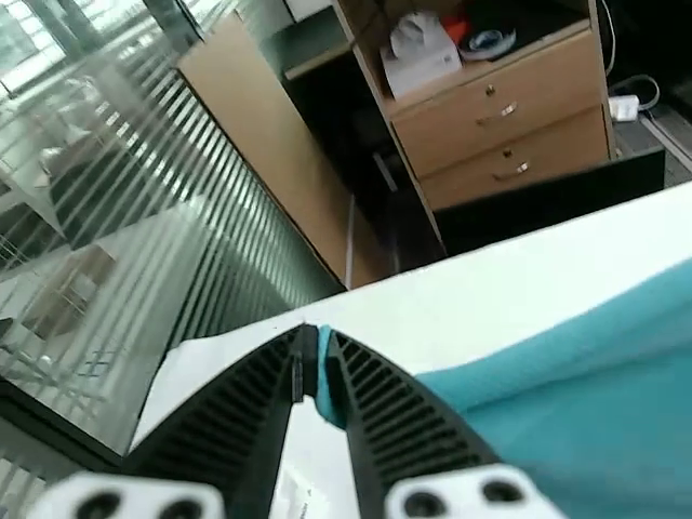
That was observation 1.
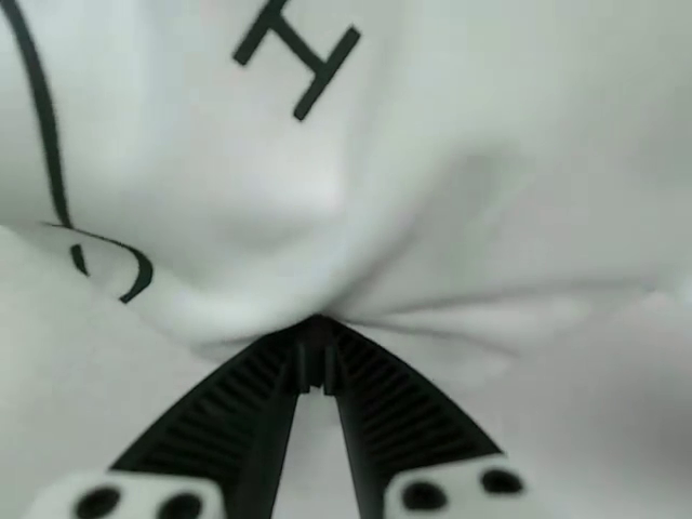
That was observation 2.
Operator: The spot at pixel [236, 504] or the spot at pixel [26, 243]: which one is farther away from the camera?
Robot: the spot at pixel [26, 243]
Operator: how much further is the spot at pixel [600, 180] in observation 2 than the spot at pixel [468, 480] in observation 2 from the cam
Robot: 5.3 centimetres
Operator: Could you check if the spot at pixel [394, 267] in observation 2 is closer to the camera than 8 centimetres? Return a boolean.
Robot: false
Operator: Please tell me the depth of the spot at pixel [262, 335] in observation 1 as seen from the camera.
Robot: 69.9 centimetres
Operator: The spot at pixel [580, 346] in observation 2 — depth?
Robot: 13.5 centimetres
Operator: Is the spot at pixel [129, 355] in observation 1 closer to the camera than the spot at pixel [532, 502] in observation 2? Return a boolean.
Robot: false
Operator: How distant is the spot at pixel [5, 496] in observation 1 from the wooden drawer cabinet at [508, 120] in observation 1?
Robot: 136.7 centimetres
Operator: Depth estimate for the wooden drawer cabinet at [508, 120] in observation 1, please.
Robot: 138.9 centimetres
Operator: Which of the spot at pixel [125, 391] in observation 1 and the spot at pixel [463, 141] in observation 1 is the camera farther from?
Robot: the spot at pixel [463, 141] in observation 1
